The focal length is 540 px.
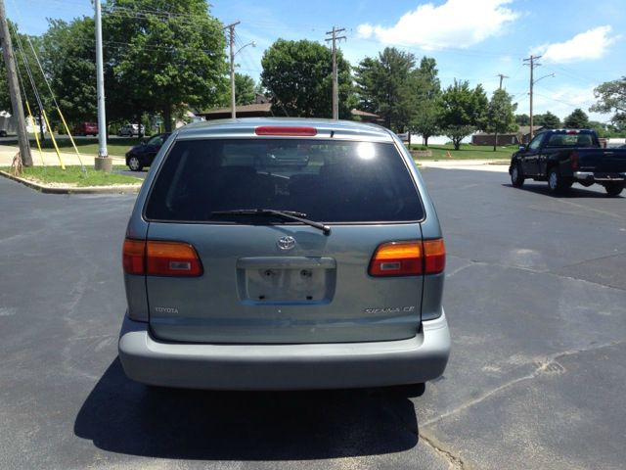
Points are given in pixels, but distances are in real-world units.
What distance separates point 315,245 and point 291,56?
60.0 meters

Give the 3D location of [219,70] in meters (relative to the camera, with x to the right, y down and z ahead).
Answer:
(-8.00, -14.03, 46.25)

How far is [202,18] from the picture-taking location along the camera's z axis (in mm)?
45562

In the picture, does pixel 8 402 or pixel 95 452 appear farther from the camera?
pixel 8 402

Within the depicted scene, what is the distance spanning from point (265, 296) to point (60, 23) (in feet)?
182

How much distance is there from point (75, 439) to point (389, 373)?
182cm

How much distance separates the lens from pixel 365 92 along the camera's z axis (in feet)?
209

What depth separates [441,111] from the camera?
68.2m

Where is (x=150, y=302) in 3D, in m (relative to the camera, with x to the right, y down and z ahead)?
(-0.87, 0.36, 2.87)

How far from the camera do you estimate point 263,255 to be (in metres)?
2.79

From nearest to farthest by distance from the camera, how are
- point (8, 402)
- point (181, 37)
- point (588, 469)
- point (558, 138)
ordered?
point (588, 469) < point (8, 402) < point (558, 138) < point (181, 37)

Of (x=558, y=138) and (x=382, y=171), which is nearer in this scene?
(x=382, y=171)

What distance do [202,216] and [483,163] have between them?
3786 cm

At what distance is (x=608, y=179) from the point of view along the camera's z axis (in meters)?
14.5

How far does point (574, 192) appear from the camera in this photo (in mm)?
16125

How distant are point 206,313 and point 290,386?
0.58 metres

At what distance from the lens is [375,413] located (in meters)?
3.40

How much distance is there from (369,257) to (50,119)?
206ft

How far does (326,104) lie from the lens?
5791cm

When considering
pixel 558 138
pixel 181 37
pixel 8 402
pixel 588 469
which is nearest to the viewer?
pixel 588 469

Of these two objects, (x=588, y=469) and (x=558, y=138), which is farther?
(x=558, y=138)

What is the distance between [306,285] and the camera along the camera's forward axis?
2.87 m

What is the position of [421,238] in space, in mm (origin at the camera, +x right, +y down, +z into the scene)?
(586, 19, 2930)
